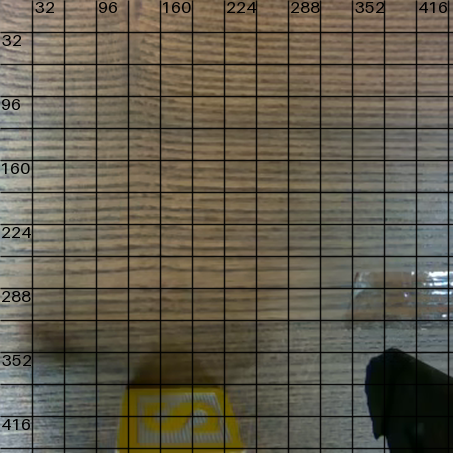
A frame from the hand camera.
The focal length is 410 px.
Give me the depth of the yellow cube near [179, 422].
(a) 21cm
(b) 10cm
b
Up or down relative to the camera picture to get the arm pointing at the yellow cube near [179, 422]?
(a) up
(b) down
b
